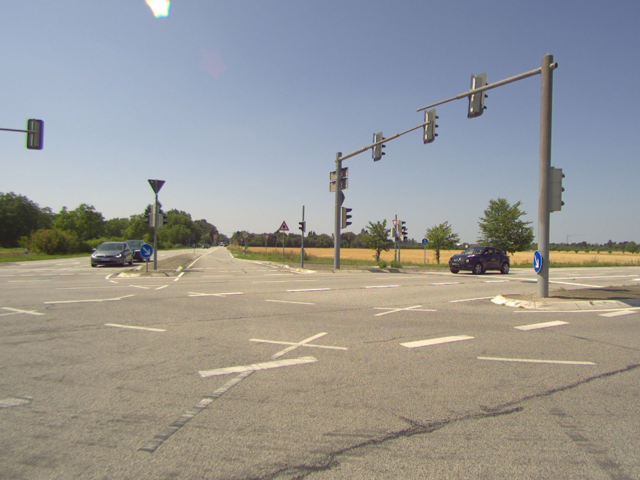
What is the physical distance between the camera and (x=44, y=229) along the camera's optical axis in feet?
174

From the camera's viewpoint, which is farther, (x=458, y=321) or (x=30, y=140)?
(x=30, y=140)

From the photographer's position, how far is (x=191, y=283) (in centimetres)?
1295

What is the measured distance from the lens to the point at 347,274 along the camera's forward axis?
17992 mm

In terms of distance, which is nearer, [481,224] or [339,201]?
[339,201]

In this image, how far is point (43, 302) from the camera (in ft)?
27.8

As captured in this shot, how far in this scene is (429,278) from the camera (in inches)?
618

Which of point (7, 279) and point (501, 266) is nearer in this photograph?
point (7, 279)

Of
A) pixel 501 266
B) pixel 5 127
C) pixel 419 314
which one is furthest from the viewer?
pixel 501 266

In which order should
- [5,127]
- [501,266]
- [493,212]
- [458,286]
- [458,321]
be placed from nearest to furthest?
[458,321] < [458,286] < [5,127] < [501,266] < [493,212]

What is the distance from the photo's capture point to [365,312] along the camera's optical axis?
8203 mm

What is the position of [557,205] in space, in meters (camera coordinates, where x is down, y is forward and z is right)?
(-0.91, 10.71, 6.54)

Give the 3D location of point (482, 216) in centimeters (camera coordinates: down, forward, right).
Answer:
(-278, 4764, 1973)

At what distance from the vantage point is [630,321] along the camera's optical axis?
25.1 feet

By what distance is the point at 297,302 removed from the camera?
937 cm

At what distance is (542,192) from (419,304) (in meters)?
4.62

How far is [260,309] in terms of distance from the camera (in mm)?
8385

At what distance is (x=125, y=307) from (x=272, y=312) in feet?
10.0

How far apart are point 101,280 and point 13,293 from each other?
11.5 ft

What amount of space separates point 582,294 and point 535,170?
11.3 ft

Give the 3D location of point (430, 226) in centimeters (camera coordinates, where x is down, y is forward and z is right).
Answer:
(-165, 4810, 1350)

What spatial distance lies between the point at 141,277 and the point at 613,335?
1427 centimetres

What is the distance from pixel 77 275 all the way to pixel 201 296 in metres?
8.64
